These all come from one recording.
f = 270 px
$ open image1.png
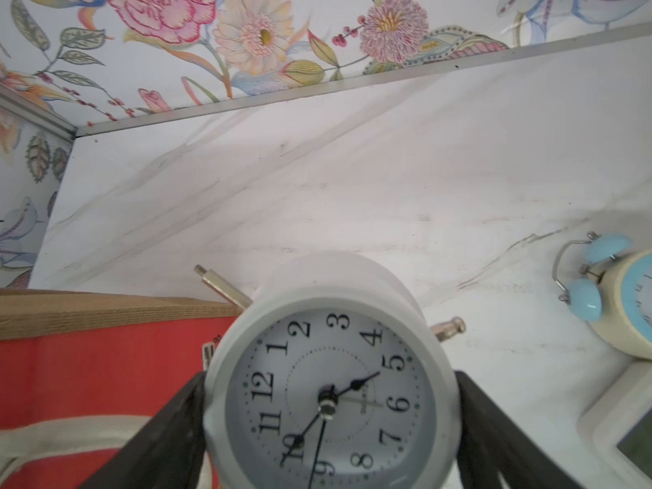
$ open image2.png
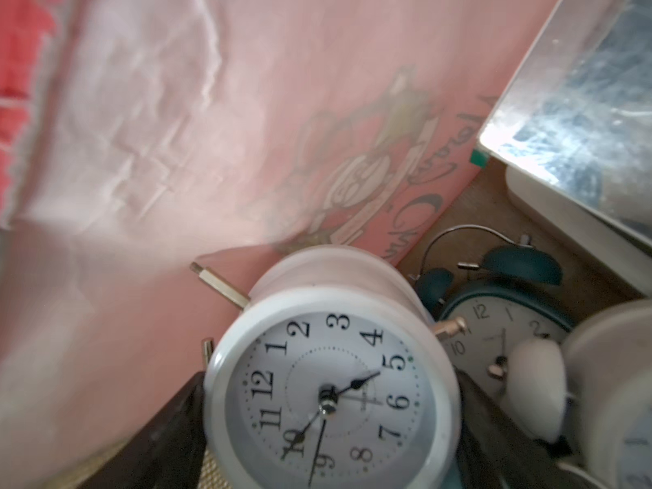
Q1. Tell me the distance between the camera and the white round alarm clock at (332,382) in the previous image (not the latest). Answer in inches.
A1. 3.6 in

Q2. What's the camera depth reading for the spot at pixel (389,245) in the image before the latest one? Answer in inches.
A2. 13.0 in

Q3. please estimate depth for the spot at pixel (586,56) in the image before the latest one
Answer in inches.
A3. 12.3 in

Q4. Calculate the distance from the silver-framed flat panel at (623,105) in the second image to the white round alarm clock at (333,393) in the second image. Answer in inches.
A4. 5.4 in

